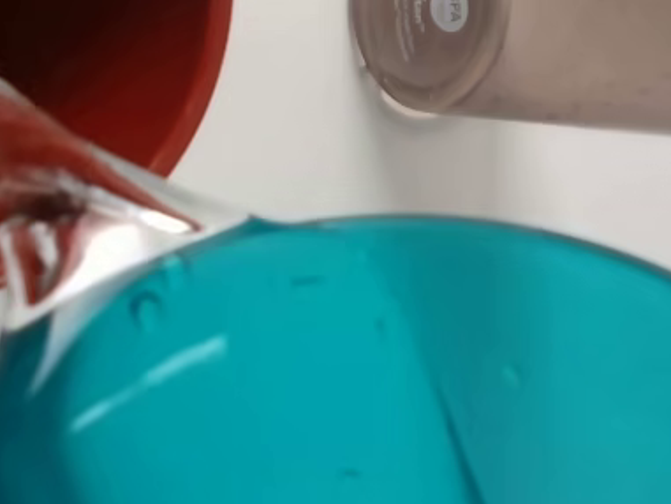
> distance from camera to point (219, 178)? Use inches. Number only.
10.3
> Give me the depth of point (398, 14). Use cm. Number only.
26.5
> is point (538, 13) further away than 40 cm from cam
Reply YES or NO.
NO
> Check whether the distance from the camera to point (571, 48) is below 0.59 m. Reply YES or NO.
YES
